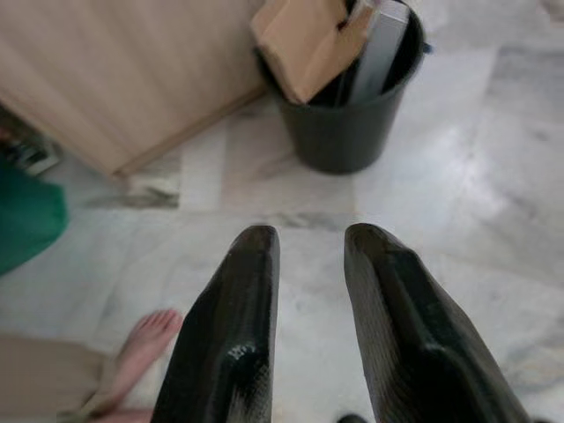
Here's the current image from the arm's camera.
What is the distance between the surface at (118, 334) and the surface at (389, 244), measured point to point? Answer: 35.7 in
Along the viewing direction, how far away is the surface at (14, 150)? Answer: 35.5 in
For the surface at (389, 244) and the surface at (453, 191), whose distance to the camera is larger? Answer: The surface at (453, 191)
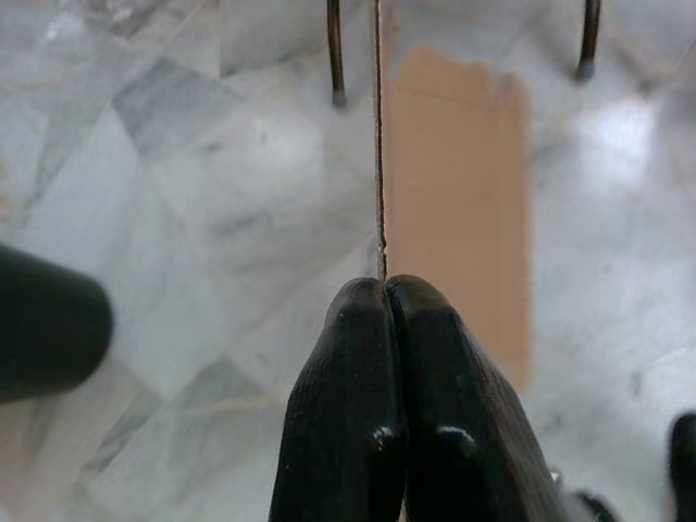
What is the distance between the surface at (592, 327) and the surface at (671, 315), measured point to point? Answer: 4.2 in
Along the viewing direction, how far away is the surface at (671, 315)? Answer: 24.4 in
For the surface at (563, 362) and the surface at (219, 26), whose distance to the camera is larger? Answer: The surface at (219, 26)
